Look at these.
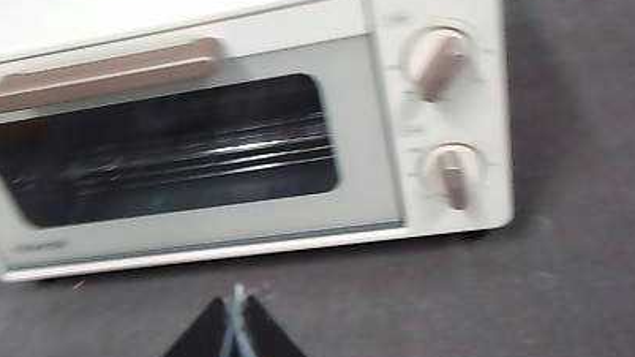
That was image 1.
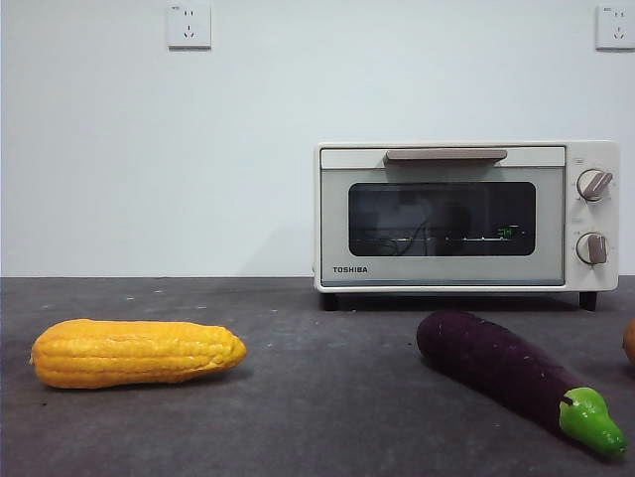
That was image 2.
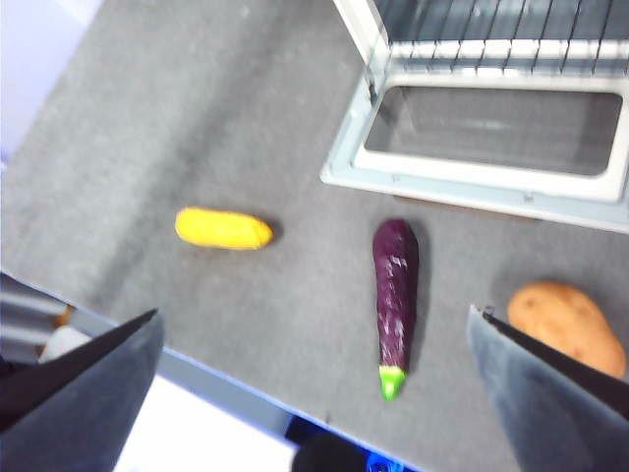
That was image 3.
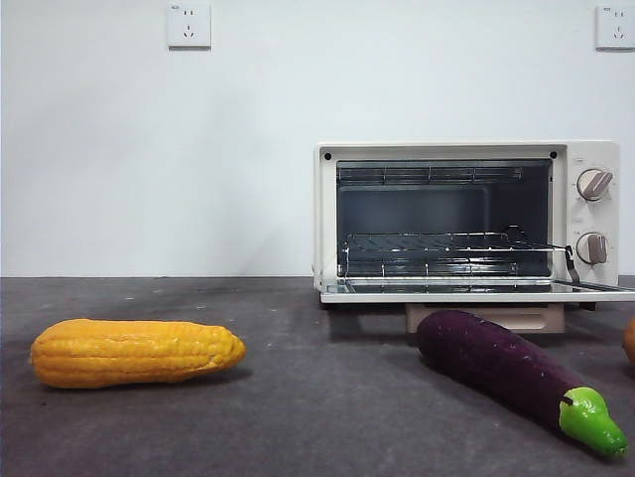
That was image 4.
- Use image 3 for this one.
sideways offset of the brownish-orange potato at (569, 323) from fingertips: right: 17.8 centimetres
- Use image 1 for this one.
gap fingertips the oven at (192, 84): 29.1 centimetres
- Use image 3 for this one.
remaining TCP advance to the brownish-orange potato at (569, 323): 16.0 centimetres
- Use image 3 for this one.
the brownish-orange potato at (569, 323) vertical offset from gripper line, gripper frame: down: 10.3 centimetres
